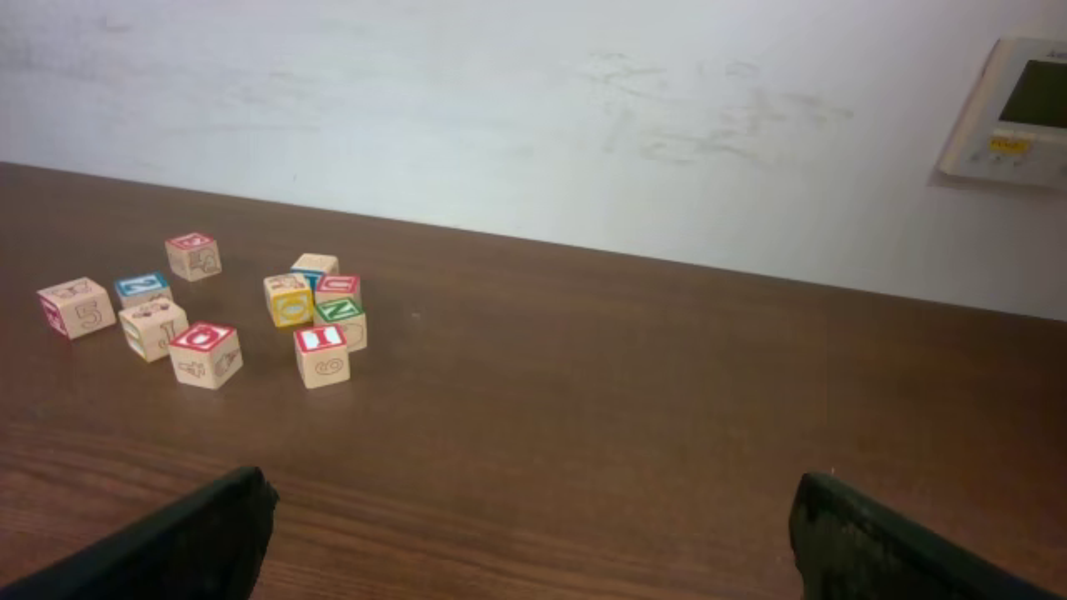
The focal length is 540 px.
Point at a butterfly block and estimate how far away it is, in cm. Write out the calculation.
Location: (75, 302)
Opposite edges: (68, 282), (86, 332)
Apparent size = sqrt((86 - 68)**2 + (332 - 282)**2) = 53 px
Actual size ~ 3.9 cm
Distance from the camera = focal length * actual size / apparent size = 540 * 3.9 / 53 = 39.7 cm
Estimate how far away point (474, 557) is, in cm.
27.1
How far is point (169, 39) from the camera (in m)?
0.576
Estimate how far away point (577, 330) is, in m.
0.470
